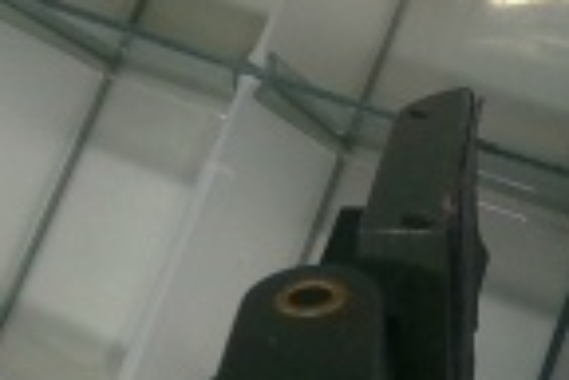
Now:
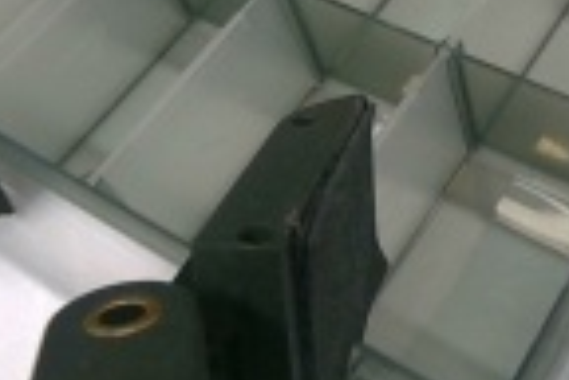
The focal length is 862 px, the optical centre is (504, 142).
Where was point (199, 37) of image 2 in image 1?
out of view
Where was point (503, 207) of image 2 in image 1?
hidden
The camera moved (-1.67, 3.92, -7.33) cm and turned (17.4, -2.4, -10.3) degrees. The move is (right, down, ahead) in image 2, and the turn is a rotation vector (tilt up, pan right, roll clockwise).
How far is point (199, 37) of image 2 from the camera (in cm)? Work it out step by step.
Match in image 1: out of view, so can't triangulate
Estimated depth ≈ 24.5 cm
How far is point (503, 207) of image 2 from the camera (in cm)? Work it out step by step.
Match in image 1: hidden, so can't triangulate
Estimated depth ≈ 20.9 cm
